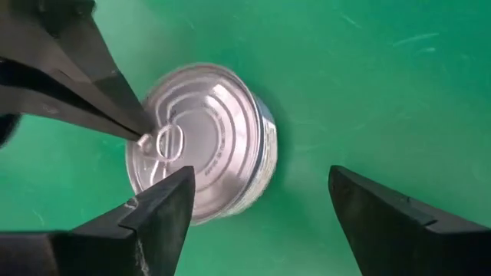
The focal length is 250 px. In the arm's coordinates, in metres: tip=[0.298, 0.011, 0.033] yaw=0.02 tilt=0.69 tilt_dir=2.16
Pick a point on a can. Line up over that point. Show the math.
Can: at (204, 142)
Spot straight below the gripper: (290, 181)
Error right in the picture ~ -0.040 m
Error up in the picture ~ 0.021 m
Picture right, in the arm's axes = (cos(yaw), sin(yaw)) = (cos(0.02), sin(0.02)) = (1.000, 0.020)
Picture up, in the arm's axes = (-sin(yaw), cos(yaw)) = (-0.020, 1.000)
Move = error right * picture right + error up * picture up = -0.040 * (1.000, 0.020) + 0.021 * (-0.020, 1.000) = (-0.040, 0.020) m
Goal = tip + move = (0.298, 0.011) + (-0.040, 0.020) = (0.258, 0.031) m
Length of the move = sqrt((-0.040)**2 + 0.020**2) = 0.045 m
Lined up already (within 0.02 m)? 0.045 >= 0.02, so no
